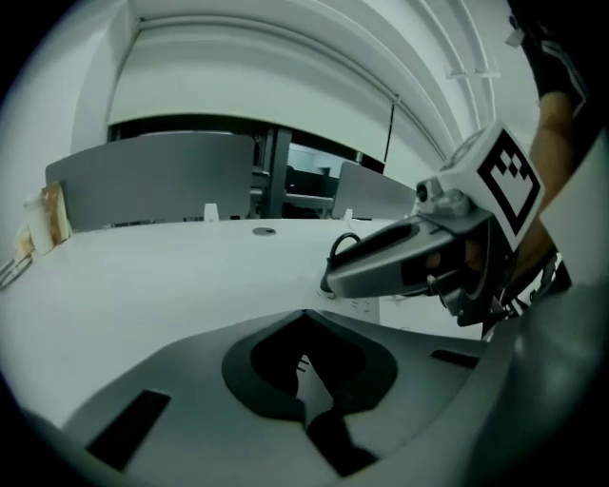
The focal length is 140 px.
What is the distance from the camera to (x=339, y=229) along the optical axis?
0.51m

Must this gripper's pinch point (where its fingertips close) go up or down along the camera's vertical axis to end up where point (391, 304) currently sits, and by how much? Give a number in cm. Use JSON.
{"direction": "down", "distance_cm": 4.4}

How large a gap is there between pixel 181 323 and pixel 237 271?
0.11 m

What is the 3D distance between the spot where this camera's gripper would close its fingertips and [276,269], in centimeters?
13.8

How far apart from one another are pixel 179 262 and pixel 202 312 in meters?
0.13

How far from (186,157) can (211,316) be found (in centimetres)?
40.2

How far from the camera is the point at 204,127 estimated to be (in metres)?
0.56

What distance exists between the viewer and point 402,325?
0.15 meters

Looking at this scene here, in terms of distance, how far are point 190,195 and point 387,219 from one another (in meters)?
0.96

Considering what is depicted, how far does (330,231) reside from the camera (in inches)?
18.65

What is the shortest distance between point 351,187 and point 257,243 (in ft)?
1.54

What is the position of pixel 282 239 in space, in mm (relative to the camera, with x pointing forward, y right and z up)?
(358, -52, 7)

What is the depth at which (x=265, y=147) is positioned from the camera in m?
0.66

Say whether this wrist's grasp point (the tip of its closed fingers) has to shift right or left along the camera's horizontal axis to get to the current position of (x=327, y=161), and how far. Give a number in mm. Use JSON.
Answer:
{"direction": "right", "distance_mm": 161}

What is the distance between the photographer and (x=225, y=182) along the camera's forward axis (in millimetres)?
365

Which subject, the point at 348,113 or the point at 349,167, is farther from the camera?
the point at 348,113

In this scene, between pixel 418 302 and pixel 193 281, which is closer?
pixel 193 281

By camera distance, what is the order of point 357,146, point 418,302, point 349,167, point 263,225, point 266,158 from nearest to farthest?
point 418,302 → point 263,225 → point 349,167 → point 266,158 → point 357,146

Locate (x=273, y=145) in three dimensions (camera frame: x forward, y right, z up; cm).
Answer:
(65.6, -15.1, 50.6)

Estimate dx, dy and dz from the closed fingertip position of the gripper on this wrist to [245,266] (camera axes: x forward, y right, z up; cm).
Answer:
(12.0, -10.5, 1.2)

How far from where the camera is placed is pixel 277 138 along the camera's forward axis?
2.076ft

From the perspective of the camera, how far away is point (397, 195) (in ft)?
2.48

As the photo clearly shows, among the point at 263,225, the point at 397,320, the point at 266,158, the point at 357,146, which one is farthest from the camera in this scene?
the point at 357,146

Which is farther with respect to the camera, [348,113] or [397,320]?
[348,113]

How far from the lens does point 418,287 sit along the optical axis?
77 millimetres

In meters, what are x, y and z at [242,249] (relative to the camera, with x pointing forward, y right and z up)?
(0.281, -0.124, -0.016)

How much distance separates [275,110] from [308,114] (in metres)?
0.18
